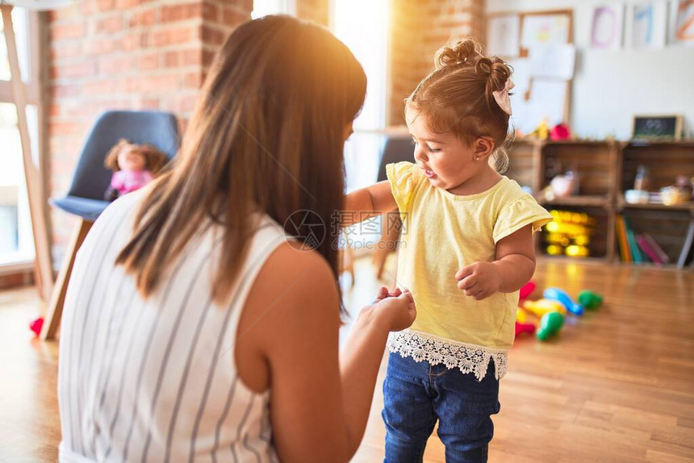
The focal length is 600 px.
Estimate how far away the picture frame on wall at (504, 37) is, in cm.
462.1
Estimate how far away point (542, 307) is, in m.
2.490
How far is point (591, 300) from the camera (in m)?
2.678
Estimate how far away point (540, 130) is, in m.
4.250
